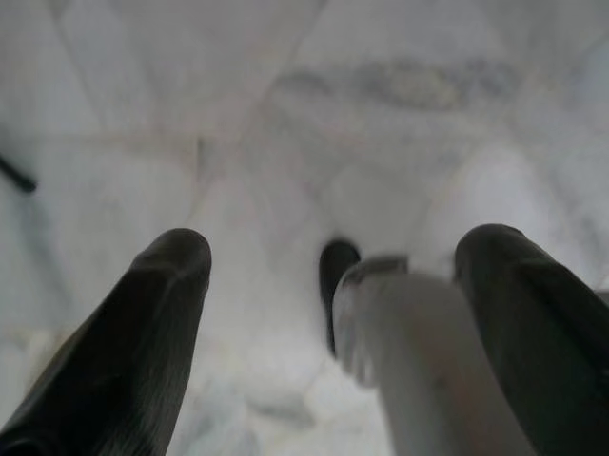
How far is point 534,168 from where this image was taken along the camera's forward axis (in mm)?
598

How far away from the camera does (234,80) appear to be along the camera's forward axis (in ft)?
1.931

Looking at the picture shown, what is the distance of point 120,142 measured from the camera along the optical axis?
0.593 metres

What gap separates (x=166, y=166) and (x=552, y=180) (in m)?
0.599

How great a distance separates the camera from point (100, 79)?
58.9 cm

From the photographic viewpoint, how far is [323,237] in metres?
0.606

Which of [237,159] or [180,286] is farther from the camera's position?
[237,159]

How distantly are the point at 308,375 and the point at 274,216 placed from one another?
26.2 centimetres

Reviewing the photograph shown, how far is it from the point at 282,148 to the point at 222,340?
0.316 m

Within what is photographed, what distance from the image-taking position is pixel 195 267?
8.8 centimetres

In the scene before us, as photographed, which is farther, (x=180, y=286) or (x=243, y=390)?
(x=243, y=390)

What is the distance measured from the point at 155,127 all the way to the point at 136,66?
0.320 feet

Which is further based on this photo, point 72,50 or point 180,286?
point 72,50

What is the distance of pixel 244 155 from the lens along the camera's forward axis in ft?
1.955

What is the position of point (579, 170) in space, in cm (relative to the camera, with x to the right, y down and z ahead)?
(42.3, -9.0, 60.0)

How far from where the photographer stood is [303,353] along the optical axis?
619 mm

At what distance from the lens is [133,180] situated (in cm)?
59.7

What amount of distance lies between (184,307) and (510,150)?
633mm

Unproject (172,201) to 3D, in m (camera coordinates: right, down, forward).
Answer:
(-0.209, -0.040, 0.599)

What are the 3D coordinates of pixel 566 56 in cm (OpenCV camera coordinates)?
(39.3, -26.1, 58.6)

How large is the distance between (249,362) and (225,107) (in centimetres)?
40.1
